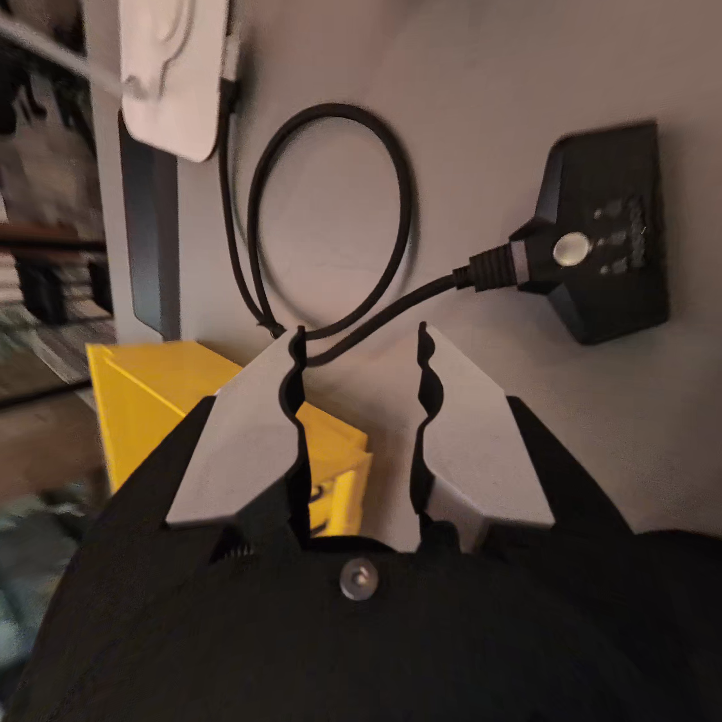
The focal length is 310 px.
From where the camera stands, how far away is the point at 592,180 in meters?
0.14

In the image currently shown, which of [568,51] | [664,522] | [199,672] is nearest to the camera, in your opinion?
[199,672]

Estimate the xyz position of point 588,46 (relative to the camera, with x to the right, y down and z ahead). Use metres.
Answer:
(0.109, -0.151, 0.151)

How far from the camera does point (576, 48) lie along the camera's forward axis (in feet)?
0.50

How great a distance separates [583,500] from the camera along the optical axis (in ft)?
0.21

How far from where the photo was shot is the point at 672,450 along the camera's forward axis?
0.17 metres

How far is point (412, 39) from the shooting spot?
0.19m

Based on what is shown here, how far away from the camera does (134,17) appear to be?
30.3cm

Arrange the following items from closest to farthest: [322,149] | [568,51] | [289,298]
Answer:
[568,51] → [322,149] → [289,298]

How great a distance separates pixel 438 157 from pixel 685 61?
0.362 ft

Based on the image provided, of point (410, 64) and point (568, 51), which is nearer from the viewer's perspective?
point (568, 51)

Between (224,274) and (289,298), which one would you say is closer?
(289,298)

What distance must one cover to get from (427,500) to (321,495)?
0.856ft

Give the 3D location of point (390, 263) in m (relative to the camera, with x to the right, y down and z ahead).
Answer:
(0.020, -0.066, 0.213)

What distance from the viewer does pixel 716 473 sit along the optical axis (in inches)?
6.44

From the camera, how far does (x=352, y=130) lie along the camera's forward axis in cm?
22.2

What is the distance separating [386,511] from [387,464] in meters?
0.05

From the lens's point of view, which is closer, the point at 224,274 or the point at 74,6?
the point at 224,274

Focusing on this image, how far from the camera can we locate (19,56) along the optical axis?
3.679ft

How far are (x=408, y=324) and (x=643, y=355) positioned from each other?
136 mm

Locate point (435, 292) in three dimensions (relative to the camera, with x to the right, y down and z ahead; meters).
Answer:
(0.043, -0.040, 0.182)

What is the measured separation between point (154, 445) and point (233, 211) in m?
0.31

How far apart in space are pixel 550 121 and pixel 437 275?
3.81 inches
